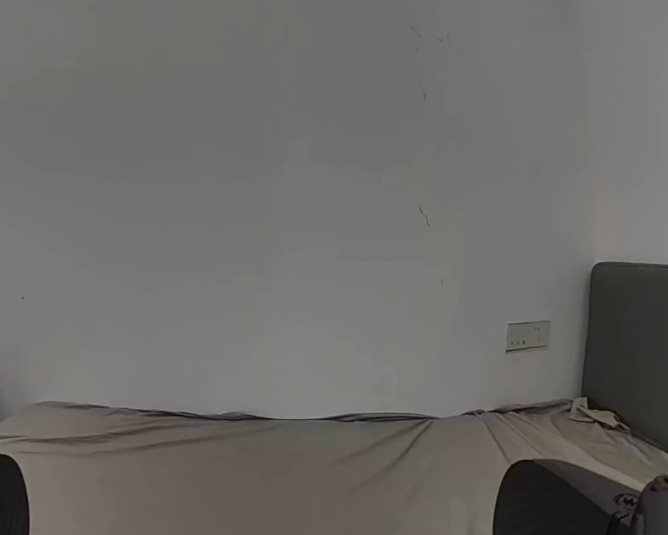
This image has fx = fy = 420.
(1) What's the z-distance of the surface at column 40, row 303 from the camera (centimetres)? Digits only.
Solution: 120
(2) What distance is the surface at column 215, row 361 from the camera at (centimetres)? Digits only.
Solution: 124
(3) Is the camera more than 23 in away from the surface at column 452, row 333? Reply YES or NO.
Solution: YES
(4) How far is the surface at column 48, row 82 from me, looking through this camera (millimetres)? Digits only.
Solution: 1128
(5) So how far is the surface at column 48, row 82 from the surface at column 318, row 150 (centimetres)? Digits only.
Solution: 99
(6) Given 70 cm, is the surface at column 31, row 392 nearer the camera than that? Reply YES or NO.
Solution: NO
